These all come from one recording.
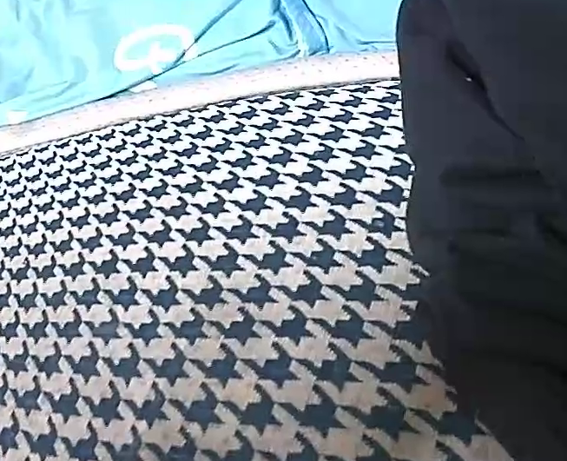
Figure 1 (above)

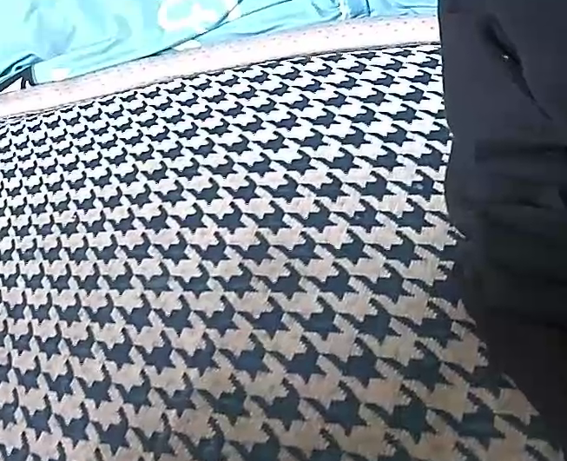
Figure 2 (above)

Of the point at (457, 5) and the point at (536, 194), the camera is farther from the point at (457, 5).
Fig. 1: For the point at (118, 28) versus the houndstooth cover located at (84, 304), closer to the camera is the houndstooth cover located at (84, 304).
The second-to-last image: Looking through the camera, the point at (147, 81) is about 0.551m away.
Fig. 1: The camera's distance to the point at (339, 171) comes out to 0.360m.
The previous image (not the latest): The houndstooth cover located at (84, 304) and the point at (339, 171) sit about 0.156m from each other.
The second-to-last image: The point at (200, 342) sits 0.284m from the camera.
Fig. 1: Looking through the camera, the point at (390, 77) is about 0.454m away.
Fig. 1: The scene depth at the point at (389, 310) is 0.266m.
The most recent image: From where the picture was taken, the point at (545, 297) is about 0.215m away.
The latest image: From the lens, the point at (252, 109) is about 0.447m away.
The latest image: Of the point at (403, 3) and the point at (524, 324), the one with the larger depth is the point at (403, 3).
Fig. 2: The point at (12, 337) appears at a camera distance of 0.349m.
